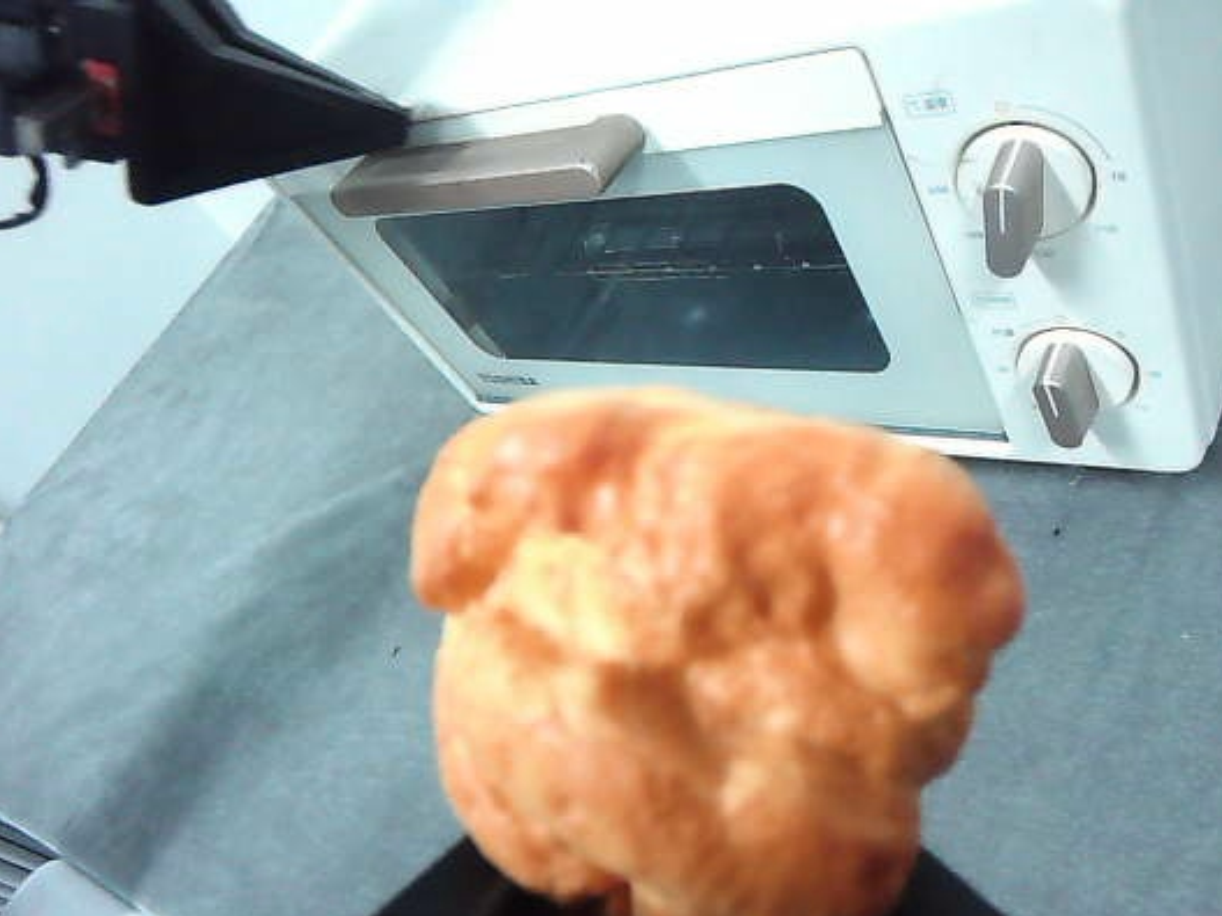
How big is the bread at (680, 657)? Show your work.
Real size ~ 4.7 cm
Endpoints: (412, 537), (939, 773)
Size in pixels = sqrt((939 - 412)**2 + (773 - 537)**2) = 577 px
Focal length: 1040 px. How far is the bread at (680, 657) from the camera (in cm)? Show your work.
Depth = focal length * real size / size in pixels = 1040 * 4.7 / 577 = 8.5 cm
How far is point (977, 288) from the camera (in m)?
0.317
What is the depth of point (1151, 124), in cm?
25.3
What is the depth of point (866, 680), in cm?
7.9
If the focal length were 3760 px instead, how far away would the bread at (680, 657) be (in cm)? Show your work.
Depth = focal length * real size / size in pixels = 3760 * 4.7 / 577 = 30.6 cm
